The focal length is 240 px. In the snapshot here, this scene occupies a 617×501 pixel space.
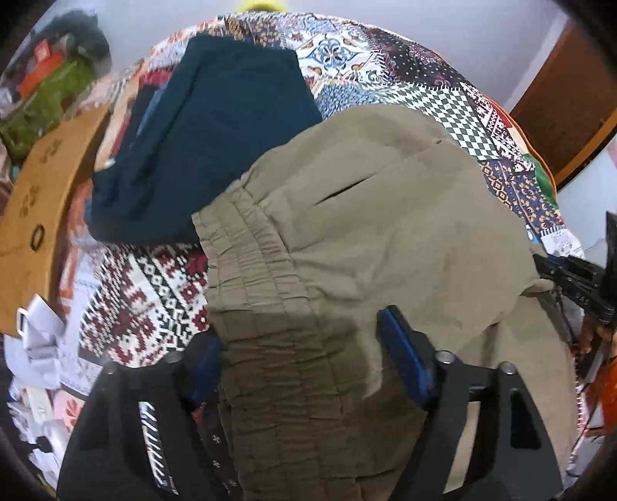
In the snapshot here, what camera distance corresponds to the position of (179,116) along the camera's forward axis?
20.6 cm

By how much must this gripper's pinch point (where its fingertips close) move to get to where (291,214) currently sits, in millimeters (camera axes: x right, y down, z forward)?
(-11, -56, 16)

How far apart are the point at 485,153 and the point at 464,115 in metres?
0.100

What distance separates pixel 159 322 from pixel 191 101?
0.797 ft

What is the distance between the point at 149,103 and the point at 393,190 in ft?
1.099

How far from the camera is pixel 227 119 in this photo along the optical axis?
22.0 centimetres

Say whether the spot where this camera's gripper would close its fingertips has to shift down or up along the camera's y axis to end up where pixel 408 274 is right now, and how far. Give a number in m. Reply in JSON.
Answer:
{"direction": "up", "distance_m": 0.020}

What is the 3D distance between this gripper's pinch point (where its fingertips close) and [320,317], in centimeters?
1.9

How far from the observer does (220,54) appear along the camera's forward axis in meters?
0.234

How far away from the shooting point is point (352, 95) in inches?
10.36

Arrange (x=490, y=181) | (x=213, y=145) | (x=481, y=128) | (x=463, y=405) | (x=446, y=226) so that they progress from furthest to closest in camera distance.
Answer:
(x=481, y=128)
(x=490, y=181)
(x=213, y=145)
(x=446, y=226)
(x=463, y=405)

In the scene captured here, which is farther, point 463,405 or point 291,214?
point 291,214

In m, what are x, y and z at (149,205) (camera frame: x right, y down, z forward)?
(-0.149, -0.040, 0.182)

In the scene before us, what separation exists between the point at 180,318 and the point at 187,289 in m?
0.041

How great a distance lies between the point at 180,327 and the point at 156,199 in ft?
0.391

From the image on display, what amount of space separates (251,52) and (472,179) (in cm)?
33.7

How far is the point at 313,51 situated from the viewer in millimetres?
363

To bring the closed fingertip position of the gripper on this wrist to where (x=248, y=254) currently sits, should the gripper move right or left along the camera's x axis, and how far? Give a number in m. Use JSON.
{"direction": "left", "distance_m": 0.035}

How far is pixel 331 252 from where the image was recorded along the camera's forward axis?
5.09 inches

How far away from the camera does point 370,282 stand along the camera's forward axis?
121 millimetres

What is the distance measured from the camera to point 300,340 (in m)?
0.107

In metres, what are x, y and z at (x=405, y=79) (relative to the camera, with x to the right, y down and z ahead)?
(0.200, -0.354, 0.372)

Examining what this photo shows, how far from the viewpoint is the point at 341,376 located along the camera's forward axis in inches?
3.93

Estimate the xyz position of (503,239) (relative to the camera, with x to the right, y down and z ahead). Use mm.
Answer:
(148, -7, 136)

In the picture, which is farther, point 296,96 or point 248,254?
point 296,96

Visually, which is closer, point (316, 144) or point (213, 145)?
point (316, 144)

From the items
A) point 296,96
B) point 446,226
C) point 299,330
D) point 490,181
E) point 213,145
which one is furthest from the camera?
point 490,181
